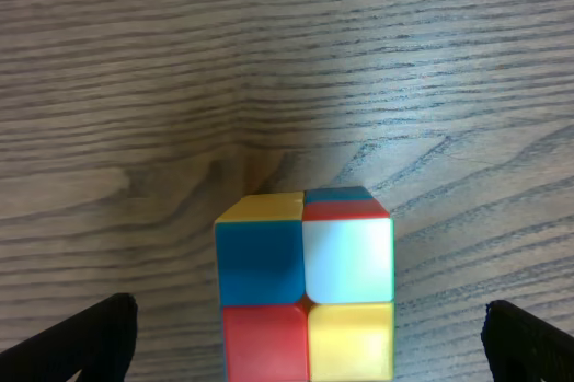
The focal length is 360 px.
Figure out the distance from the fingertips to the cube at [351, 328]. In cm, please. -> ~1.5 cm
